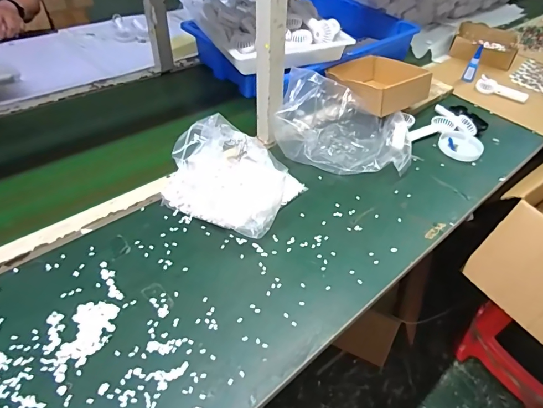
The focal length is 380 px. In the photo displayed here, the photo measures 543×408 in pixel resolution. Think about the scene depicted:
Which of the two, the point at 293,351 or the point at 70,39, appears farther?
the point at 70,39

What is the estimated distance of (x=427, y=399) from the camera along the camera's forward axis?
118.7cm

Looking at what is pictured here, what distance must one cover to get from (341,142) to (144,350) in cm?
57.6

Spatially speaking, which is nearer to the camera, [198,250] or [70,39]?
[198,250]

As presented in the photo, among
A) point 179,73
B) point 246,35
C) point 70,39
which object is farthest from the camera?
point 70,39

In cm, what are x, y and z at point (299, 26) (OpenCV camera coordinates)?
(7.1, -44.3, 94.0)

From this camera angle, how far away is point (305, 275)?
0.601 meters

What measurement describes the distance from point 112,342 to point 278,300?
231mm

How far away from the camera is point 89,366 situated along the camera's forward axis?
1.652 ft

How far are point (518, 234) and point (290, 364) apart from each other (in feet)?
1.995

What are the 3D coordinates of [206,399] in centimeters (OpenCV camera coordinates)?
(-7.8, 24.0, 47.1)

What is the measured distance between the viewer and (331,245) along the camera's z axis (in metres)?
0.648

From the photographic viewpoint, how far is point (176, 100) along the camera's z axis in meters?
1.122

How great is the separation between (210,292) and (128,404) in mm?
173

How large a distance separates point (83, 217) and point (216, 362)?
36.9 centimetres

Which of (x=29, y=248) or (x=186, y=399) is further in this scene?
(x=29, y=248)

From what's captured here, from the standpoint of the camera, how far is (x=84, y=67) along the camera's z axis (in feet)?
3.976

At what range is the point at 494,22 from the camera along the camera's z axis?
1.615 m

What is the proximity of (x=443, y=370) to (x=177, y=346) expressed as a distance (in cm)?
108.3

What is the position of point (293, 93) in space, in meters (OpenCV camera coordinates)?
(0.051, -0.251, 0.858)

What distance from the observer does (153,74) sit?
1093 millimetres

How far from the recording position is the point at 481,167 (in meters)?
0.823

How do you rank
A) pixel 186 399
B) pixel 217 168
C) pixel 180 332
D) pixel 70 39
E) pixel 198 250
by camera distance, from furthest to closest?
pixel 70 39 → pixel 217 168 → pixel 198 250 → pixel 180 332 → pixel 186 399
